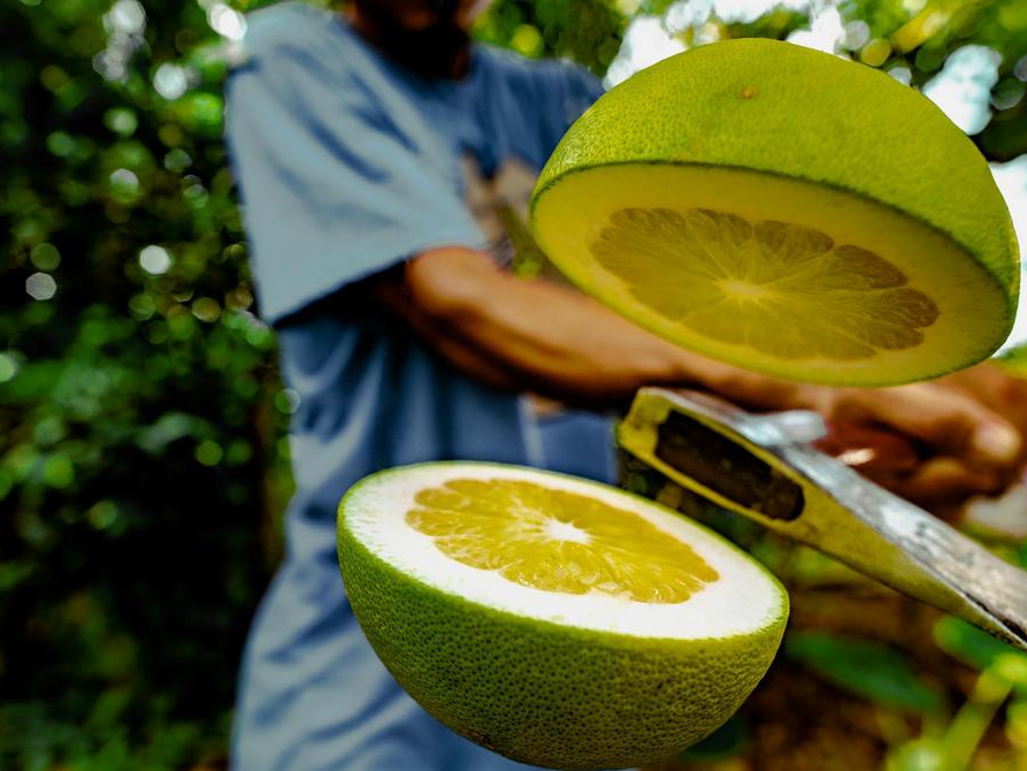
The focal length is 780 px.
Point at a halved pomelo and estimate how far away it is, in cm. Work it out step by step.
Location: (783, 216)
Edge pixels: (551, 159), (1014, 279)
Size in pixels = √((1014 - 551)² + (279 - 159)²) = 478 px
Physical size ≈ 15.5 cm
Depth = focal length × physical size / size in pixels = 780 × 15.5 / 478 = 25.3 cm
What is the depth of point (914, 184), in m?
0.229
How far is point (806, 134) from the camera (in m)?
0.228
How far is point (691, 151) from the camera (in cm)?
23.2
